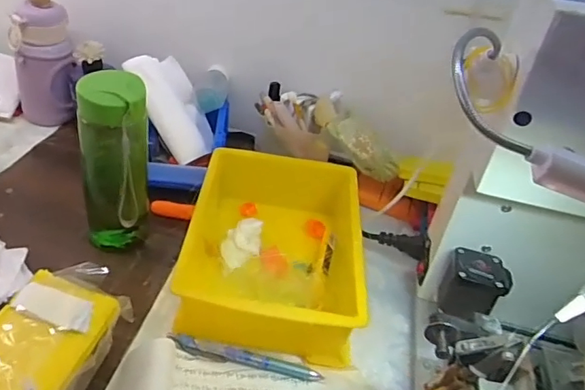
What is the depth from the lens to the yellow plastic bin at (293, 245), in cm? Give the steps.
Opposite edges: (269, 154), (269, 352)
Real size across the view ≈ 21.5 cm
Apparent size = 352 − 154 = 198 px
Focal length ≈ 510 px
Depth = focal length × real size ÷ apparent size = 510 × 21.5 ÷ 198 = 55.4 cm
